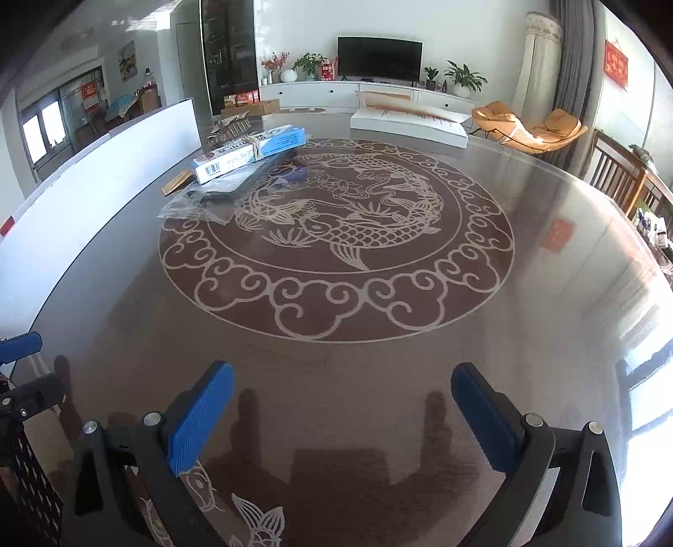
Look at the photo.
The spot at pixel (383, 371) and the spot at pixel (156, 294): which is further from the camera?
=> the spot at pixel (156, 294)
The spot at pixel (552, 217) and the spot at pixel (186, 415): which is further from the camera?
=> the spot at pixel (552, 217)
The spot at pixel (505, 188) and the spot at pixel (315, 214): which is further from the camera?
=> the spot at pixel (505, 188)
From the camera, how far is the spot at pixel (266, 385)? Use metres.
=> 0.12 m
